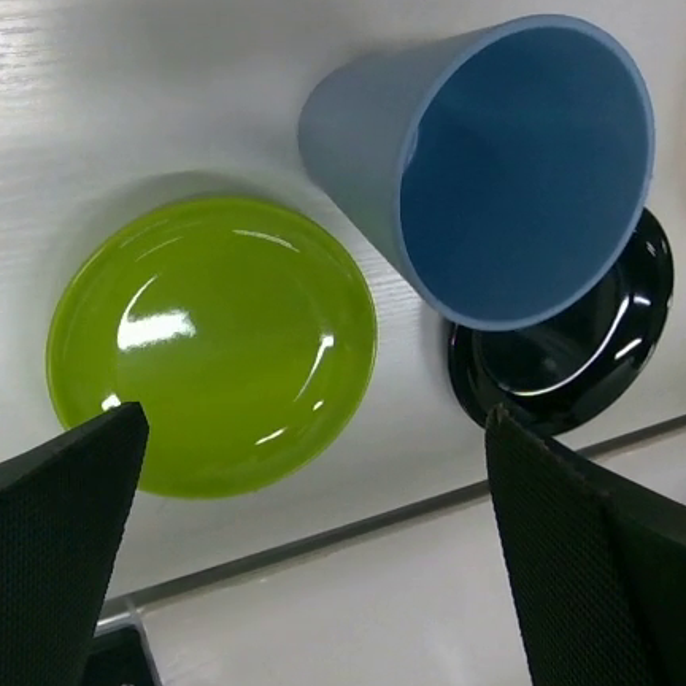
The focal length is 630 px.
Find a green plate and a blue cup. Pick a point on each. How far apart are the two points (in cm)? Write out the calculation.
Green plate: pixel (221, 313), depth ≈ 28.6 cm
Blue cup: pixel (486, 154), depth ≈ 24.5 cm
Difference across the image ≈ 12.7 cm
Depth difference = 28.6 − 24.5 = 4.1 cm
Total distance = √(difference across the image² + depth difference²) = √(12.7² + 4.1²) = 13.3 cm
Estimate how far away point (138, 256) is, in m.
0.260
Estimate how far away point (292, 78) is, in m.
0.262
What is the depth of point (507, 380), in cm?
36.2
